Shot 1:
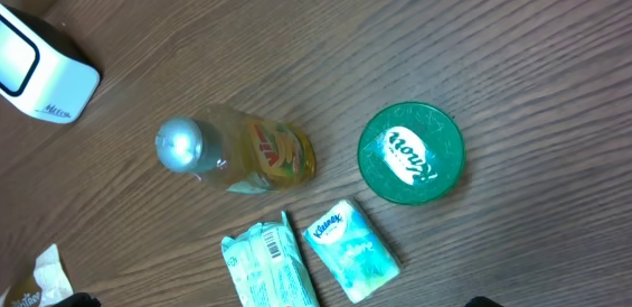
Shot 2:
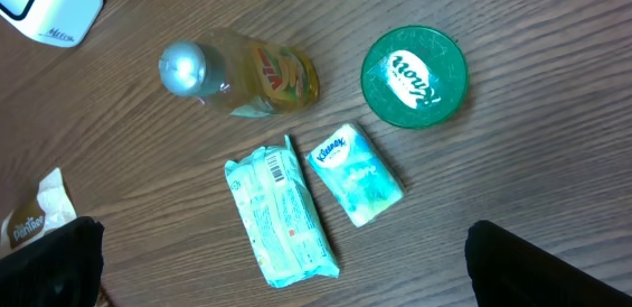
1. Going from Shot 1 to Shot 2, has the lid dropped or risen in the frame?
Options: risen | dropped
risen
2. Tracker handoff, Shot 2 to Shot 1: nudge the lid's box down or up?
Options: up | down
down
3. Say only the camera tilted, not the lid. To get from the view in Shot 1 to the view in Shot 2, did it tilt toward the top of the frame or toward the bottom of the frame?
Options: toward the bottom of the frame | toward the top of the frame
toward the bottom of the frame
